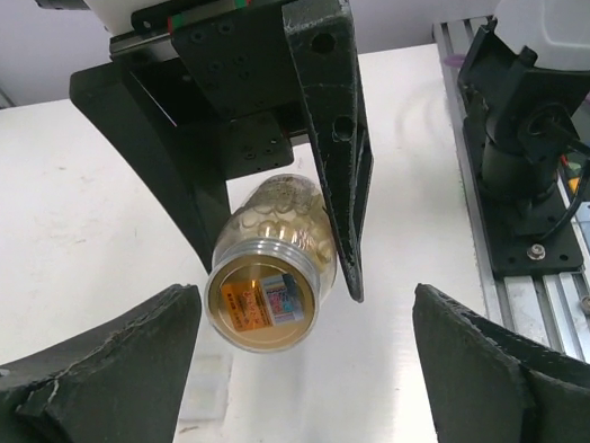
- Please report the left/right offset of the jar at (271, 280) from the gripper. Give it in m.
- left 0.011 m
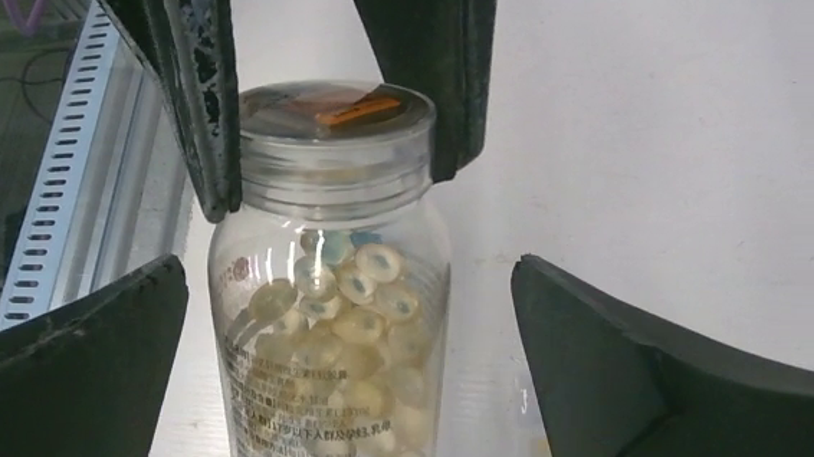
- Please report the left/right offset of the pill-holding container at (330, 266) from the gripper. Give it in m.
- left 0.003 m
